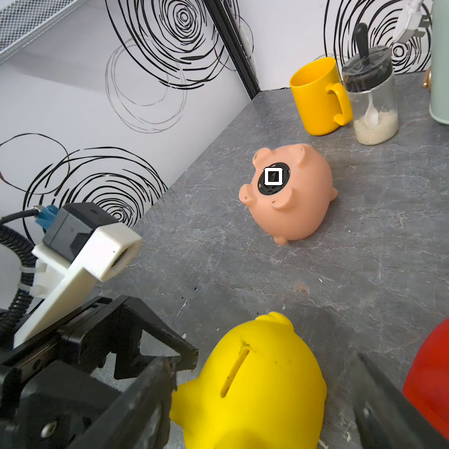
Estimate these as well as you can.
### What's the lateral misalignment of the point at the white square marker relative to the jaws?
Approximately 1.5 centimetres right.

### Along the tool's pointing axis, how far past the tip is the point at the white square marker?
23.6 centimetres ahead.

